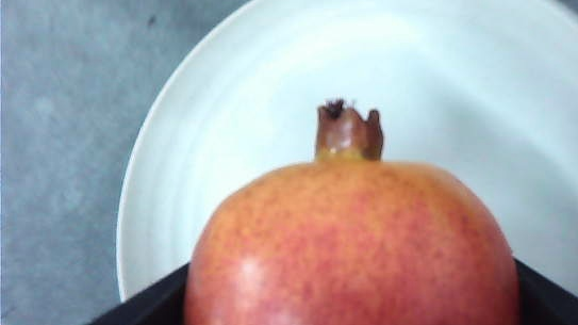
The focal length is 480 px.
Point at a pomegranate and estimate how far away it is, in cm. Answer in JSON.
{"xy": [353, 283], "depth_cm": 8.0}
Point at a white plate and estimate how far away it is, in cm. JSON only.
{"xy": [495, 87], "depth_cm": 19.1}
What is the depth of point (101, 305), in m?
0.217
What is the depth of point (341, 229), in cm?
8.5
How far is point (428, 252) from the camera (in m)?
0.085
